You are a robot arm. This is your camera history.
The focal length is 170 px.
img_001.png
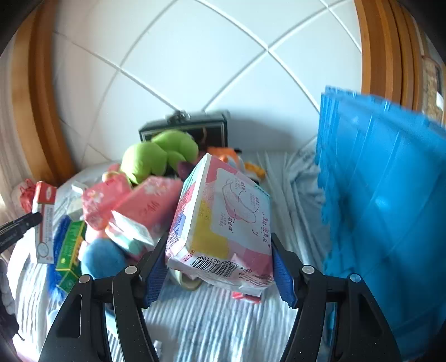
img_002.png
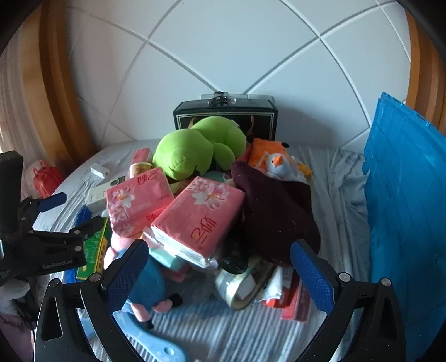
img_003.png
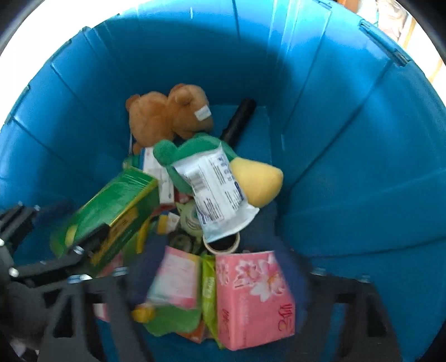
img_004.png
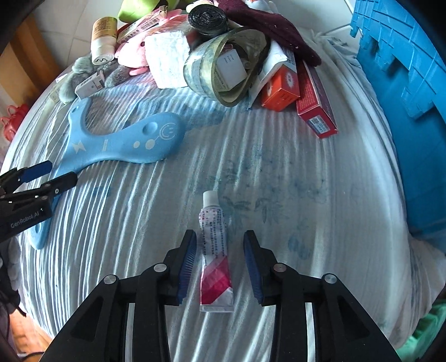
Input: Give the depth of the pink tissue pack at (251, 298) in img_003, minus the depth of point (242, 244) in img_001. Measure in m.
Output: 0.053 m
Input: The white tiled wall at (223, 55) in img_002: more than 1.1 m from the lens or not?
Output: no
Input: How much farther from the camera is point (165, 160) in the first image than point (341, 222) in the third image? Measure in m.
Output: 0.261 m
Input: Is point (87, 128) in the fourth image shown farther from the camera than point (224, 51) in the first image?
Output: no
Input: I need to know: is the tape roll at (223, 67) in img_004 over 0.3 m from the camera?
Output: no
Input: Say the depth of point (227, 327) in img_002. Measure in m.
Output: 0.211 m
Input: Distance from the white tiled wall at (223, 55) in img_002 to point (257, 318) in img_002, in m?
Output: 0.679 m
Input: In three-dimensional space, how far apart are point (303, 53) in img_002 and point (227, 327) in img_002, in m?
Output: 0.726 m
